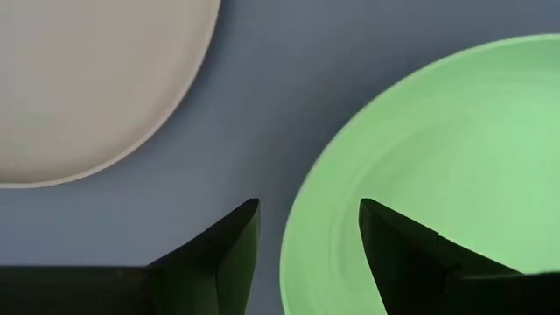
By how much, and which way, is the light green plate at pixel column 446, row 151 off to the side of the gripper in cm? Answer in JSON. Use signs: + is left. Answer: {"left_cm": -9.7}
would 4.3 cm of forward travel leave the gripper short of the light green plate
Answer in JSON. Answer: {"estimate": true}
